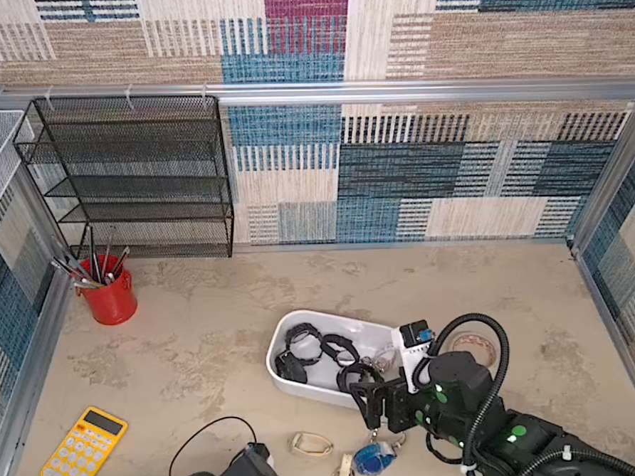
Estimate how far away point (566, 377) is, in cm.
102.0
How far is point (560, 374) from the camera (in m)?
1.019
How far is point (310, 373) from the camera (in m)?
1.010
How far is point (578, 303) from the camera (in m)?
1.142
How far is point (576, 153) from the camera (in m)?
1.093
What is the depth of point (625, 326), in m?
1.112
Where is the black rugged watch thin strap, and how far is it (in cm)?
(304, 341), 106.8 cm
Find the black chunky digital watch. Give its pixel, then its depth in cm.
(288, 367), 96.2 cm
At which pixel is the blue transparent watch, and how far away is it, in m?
(371, 459), 0.854 m
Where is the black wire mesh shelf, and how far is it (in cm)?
(138, 175), 112.1 cm
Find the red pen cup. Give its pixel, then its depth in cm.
(114, 303), 110.3 cm
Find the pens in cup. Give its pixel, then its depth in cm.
(91, 273), 106.8 cm
